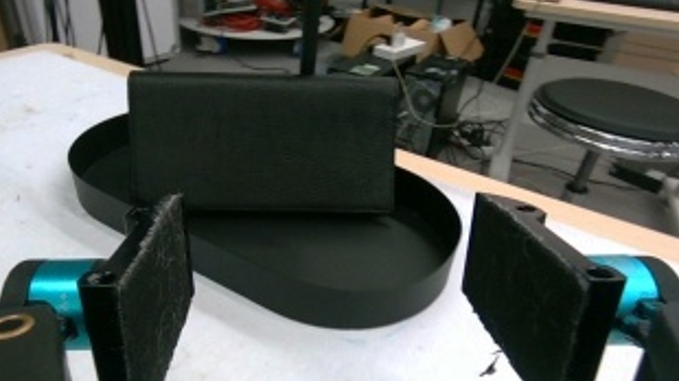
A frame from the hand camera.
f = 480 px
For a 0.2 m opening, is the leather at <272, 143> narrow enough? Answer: yep
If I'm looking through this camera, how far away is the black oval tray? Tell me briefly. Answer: I'd estimate 0.303 m.
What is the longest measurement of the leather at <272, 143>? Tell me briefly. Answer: 0.182 m or so.
